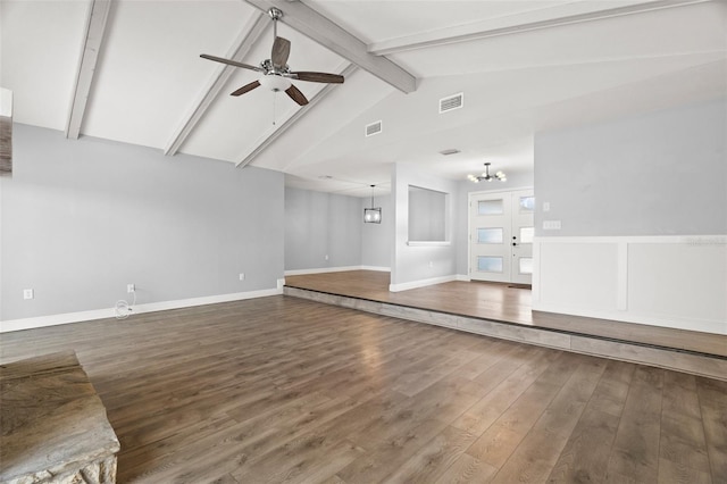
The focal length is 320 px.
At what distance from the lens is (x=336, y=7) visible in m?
3.20

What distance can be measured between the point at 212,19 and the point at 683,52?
458 cm

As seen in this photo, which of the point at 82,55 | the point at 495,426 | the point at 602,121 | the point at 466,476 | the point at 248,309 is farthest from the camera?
the point at 248,309

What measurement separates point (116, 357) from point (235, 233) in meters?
3.48

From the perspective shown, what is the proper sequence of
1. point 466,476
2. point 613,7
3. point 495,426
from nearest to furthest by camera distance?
point 466,476, point 495,426, point 613,7

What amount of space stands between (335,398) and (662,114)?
4.90m

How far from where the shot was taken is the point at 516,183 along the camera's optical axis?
25.8ft

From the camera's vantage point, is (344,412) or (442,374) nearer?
(344,412)

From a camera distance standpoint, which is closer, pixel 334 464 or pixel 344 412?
pixel 334 464

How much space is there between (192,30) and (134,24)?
53 centimetres

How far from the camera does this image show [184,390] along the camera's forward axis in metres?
2.71

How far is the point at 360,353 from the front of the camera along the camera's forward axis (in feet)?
11.7

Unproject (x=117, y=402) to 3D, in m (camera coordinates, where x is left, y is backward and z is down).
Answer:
(1.90, -2.51, 1.24)

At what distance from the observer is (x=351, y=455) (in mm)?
1878

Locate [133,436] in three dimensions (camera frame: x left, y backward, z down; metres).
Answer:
(1.45, -2.05, 1.23)

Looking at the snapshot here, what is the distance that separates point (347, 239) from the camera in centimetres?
1133

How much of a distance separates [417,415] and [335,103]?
444 cm

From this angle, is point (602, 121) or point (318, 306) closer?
point (602, 121)

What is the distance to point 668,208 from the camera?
3.88 meters

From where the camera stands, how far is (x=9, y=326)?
4.40m

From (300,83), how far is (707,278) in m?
5.43

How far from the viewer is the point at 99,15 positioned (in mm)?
3066

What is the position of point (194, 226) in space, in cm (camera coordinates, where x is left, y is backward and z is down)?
(316, -608, -29)
